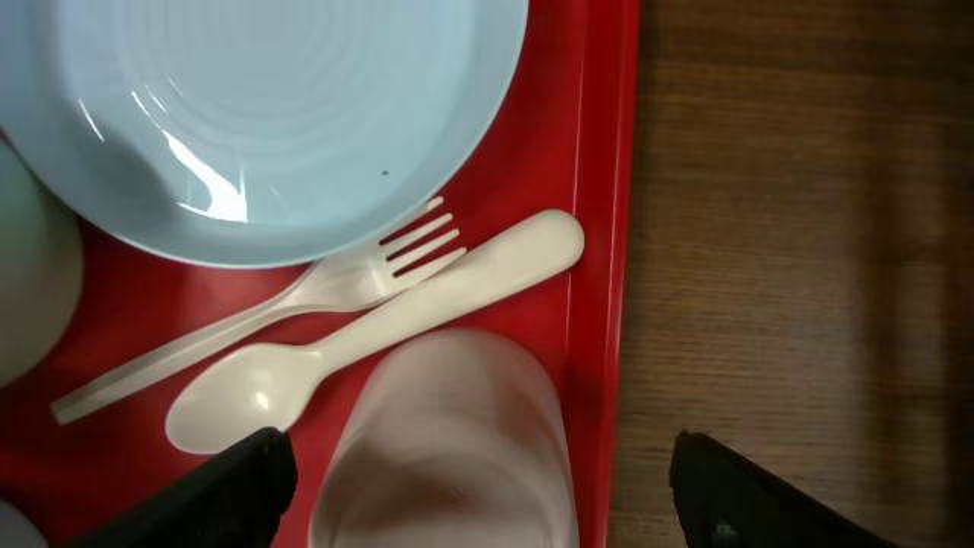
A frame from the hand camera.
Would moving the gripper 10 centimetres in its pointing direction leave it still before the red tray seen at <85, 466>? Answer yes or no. No
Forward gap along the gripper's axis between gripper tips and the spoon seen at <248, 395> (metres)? 0.068 metres
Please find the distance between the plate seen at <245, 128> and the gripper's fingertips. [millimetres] 150 millimetres
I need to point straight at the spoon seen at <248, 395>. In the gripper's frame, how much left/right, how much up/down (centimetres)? Left: 8.3 centimetres, then down: 4.1 centimetres
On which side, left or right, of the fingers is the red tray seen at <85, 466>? Left
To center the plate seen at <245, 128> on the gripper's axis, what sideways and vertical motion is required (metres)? Left: 0.088 metres, then up: 0.044 metres
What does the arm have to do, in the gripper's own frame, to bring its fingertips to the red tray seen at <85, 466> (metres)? Left: 0.149 metres, then down: 0.071 metres, then forward: 0.064 metres
